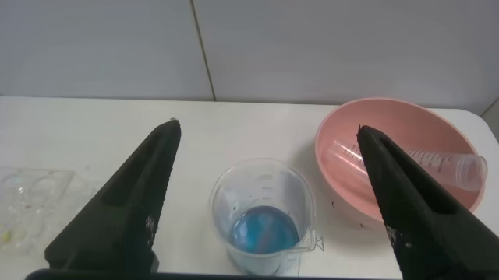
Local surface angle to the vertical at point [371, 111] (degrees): 29
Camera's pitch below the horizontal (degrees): 52
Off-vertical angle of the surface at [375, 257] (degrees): 90
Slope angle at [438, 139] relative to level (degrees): 66
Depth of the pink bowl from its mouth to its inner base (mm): 70
